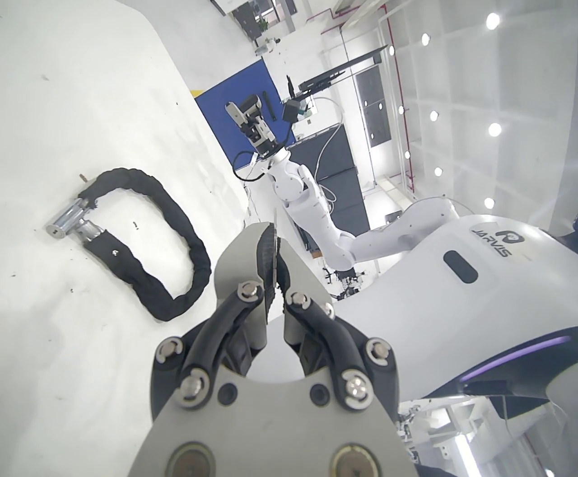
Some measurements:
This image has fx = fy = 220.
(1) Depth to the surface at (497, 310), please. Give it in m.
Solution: 0.26 meters or so.
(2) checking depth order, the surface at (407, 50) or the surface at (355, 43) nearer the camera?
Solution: the surface at (407, 50)
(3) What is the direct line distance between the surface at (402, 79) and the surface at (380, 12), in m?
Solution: They're about 1.68 meters apart.
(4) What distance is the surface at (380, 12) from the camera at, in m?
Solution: It's roughly 4.70 meters from the lens.
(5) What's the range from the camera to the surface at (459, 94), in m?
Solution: About 3.58 meters.
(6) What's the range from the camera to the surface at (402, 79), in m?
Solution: Around 4.97 meters.
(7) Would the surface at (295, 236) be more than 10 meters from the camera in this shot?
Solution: No.
